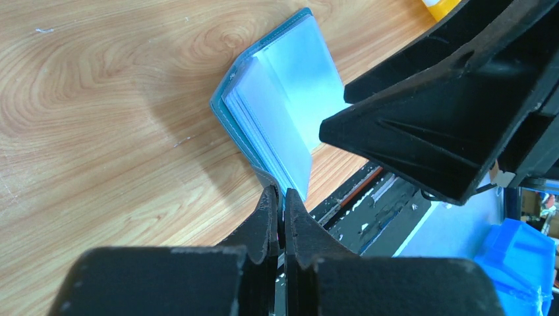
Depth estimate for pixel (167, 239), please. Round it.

roughly 19 centimetres

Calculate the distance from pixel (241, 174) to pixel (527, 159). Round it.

roughly 17 centimetres

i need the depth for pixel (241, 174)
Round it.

roughly 22 centimetres

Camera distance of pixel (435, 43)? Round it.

roughly 16 centimetres

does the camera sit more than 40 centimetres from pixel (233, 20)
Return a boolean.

false

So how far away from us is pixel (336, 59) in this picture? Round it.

roughly 27 centimetres

